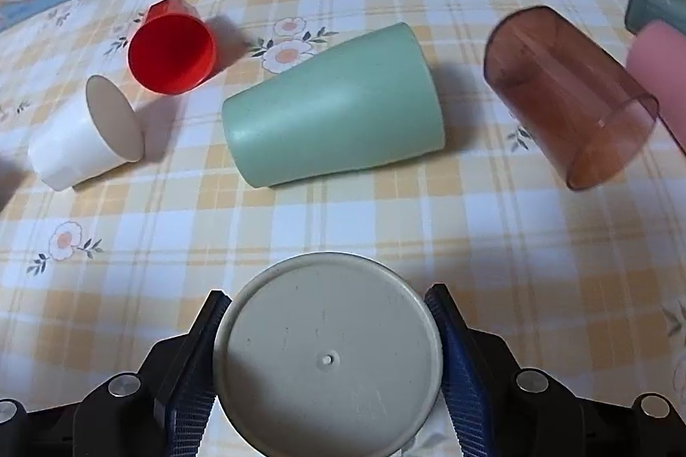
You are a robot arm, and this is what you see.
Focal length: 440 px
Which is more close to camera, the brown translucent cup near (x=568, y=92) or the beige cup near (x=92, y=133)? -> the brown translucent cup
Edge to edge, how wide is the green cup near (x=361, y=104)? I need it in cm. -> approximately 6.0 cm
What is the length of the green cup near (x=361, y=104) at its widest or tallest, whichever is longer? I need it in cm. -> approximately 10.3 cm
